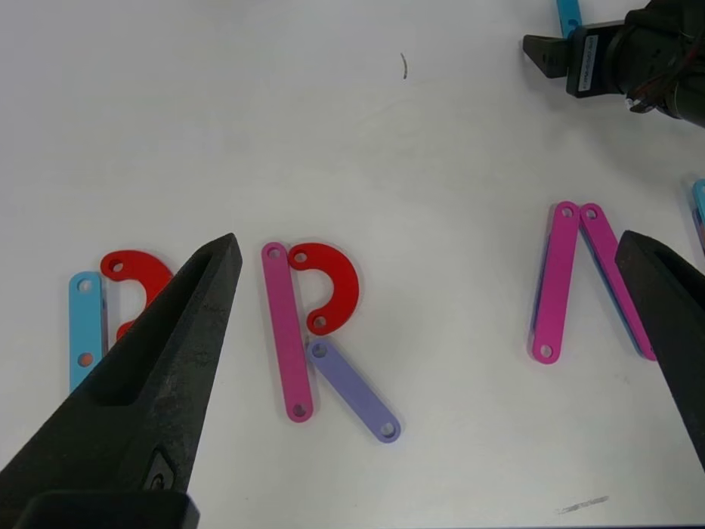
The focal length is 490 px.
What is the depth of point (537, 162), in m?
0.418
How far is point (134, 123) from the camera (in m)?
0.394
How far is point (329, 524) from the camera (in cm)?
31.2
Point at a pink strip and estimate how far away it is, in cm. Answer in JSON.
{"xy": [288, 337], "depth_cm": 34.1}
